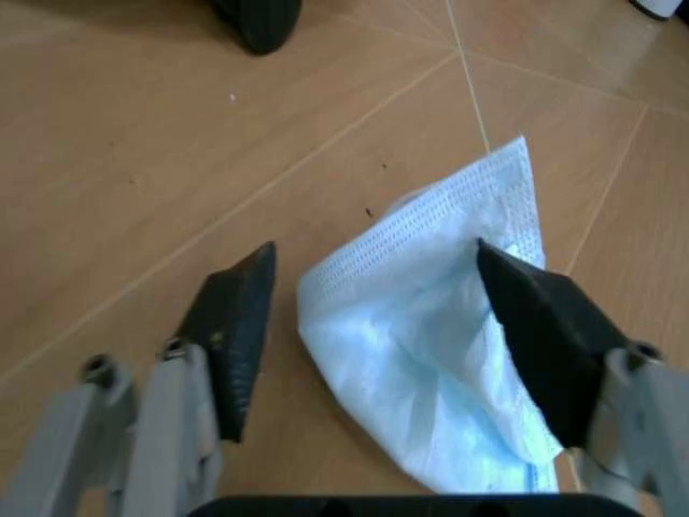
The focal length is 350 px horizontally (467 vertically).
### From this vantage point, how far off is the light-blue face mask at <431, 334>? Answer in inches.
Around 5.6 inches.

### Depth check: is the point at <172, 317> in front of the point at <536, 121> from the camera's point of view?
Yes.

### How far is the light-blue face mask at <431, 334> to the point at <528, 233>? Answer in inches.
Around 1.9 inches.

